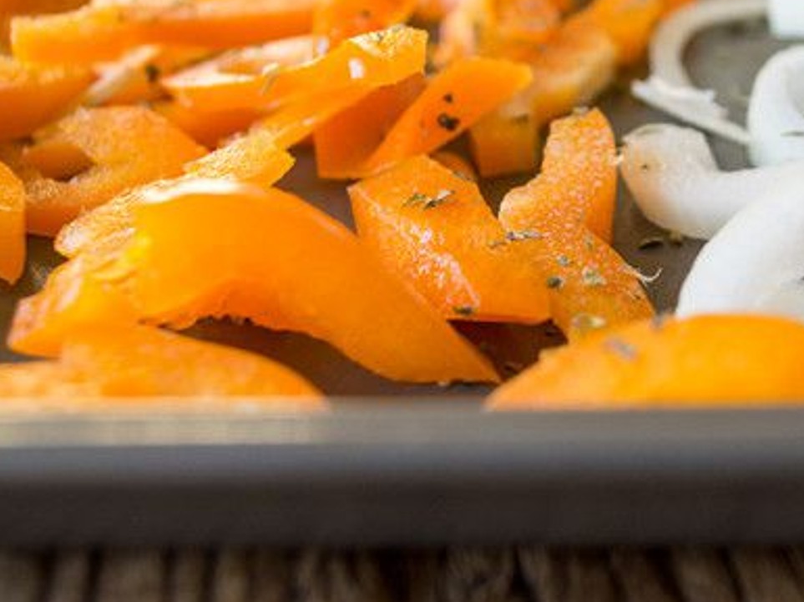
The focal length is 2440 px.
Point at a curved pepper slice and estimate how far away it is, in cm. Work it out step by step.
Position in the image: (252, 283)
Edge pixels: (58, 268), (492, 367)
Span in the image = sqrt((492 - 58)^2 + (367 - 268)^2) = 445 px
Actual span ≈ 5.9 cm
Distance = focal length * actual span / span in the image = 2440 * 5.9 / 445 = 32.4 cm
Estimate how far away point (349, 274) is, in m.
0.326
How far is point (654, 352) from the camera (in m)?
0.300
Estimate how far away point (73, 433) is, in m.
0.278
